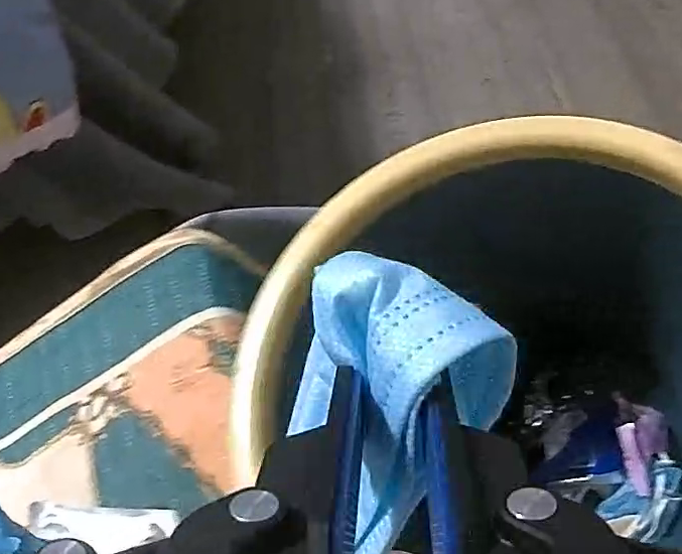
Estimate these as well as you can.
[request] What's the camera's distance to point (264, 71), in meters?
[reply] Around 0.791m.
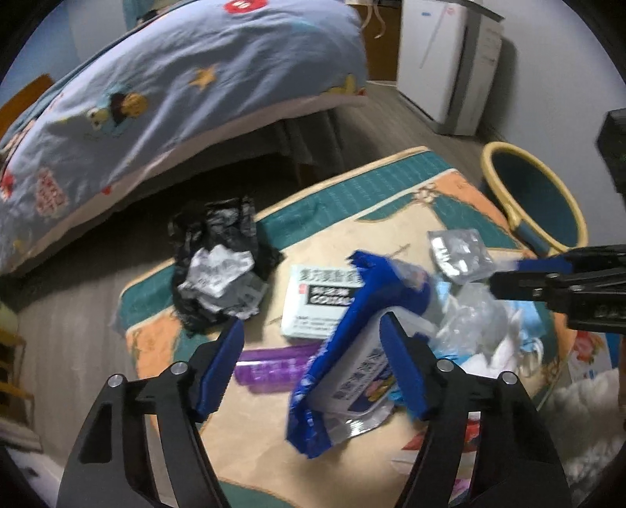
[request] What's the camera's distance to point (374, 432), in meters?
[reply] Around 0.167m.
